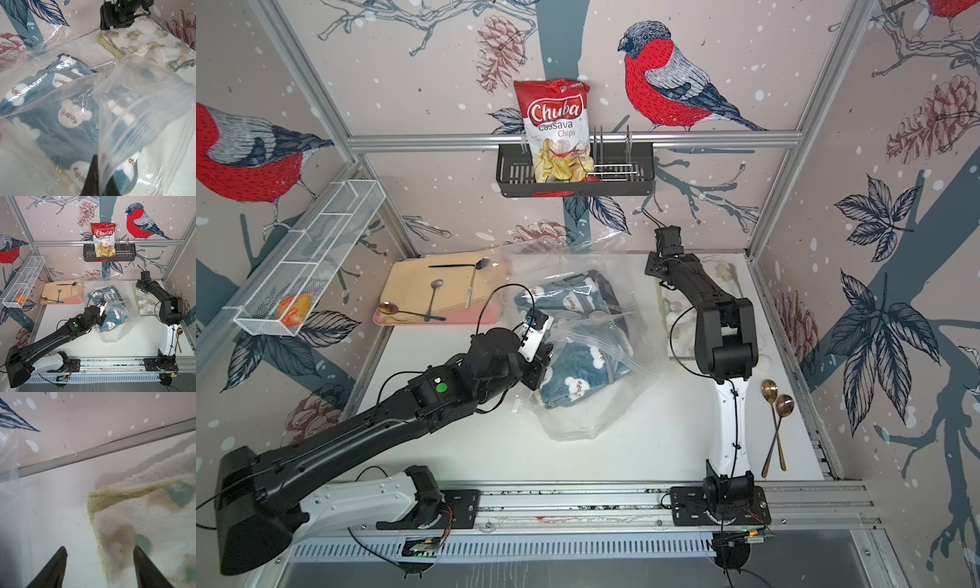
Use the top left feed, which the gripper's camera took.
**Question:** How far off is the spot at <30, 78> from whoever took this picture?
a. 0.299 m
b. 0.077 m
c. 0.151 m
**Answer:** a.

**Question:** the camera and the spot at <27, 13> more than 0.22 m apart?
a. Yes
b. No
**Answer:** a.

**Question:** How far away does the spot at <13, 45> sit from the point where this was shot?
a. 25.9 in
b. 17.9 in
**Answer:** b.

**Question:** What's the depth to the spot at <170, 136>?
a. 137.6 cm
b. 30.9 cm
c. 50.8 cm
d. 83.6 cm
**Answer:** b.

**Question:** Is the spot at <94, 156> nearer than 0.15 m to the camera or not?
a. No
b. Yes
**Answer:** b.

